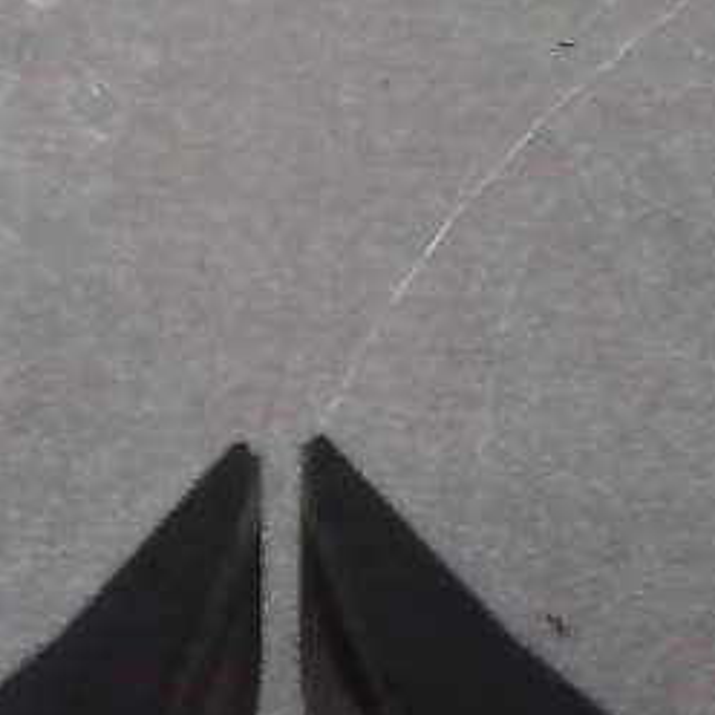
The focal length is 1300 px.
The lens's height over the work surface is 20.7 centimetres.
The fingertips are 11.4 centimetres off the work surface.
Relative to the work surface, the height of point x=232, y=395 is 0.0 centimetres.
